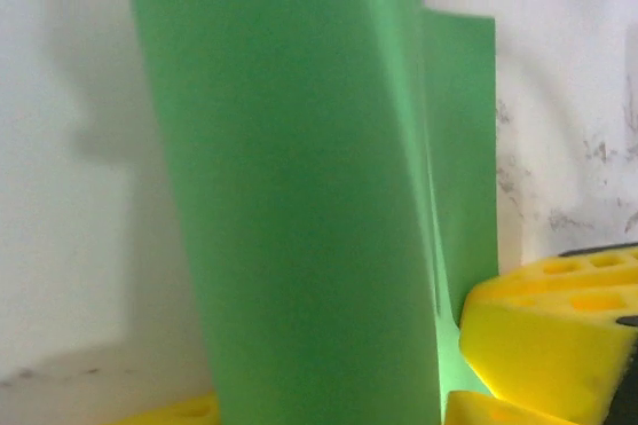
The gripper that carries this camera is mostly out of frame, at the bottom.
(1) Give the sideways, vertical and forward/back distances from the fingertips to the green sheet near x=290, y=103.
[A] left: 0.008 m, down: 0.063 m, back: 0.006 m [B] left: 0.008 m, up: 0.063 m, back: 0.006 m
Solution: B
